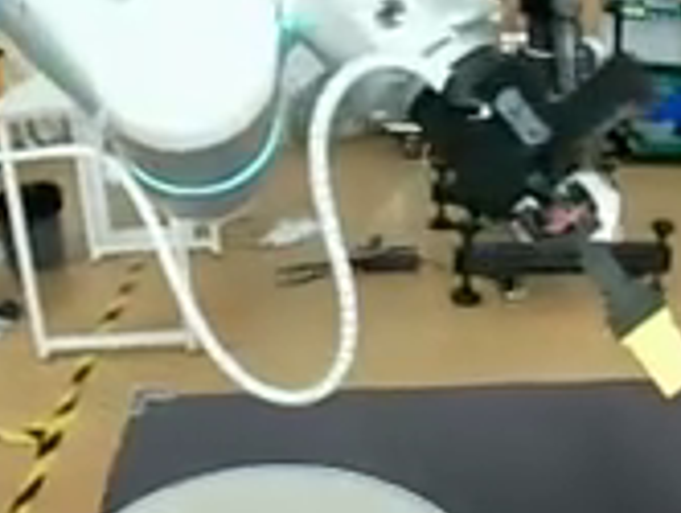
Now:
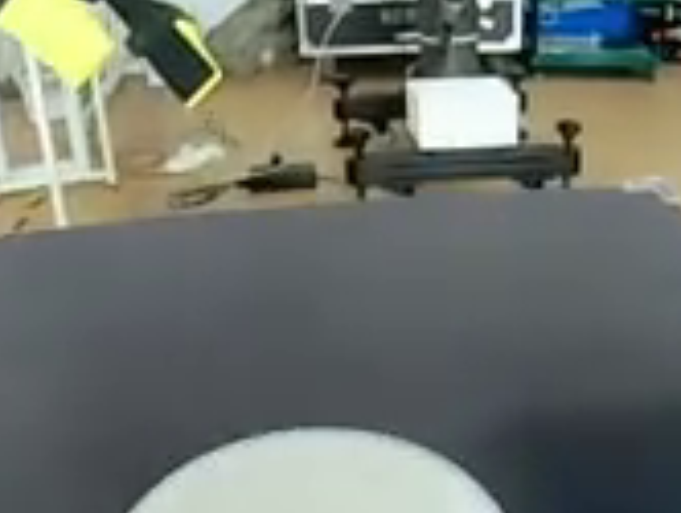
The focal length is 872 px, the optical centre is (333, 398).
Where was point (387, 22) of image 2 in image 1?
hidden
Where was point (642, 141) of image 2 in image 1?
out of view
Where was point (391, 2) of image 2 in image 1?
hidden
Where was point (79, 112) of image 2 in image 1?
hidden
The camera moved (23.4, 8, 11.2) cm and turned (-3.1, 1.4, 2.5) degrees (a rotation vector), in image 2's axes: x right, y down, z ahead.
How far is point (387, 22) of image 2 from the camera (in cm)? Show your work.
Match in image 1: hidden, so can't triangulate
Estimated depth ≈ 323.3 cm
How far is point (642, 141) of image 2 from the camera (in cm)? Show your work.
Match in image 1: out of view, so can't triangulate
Estimated depth ≈ 286.9 cm
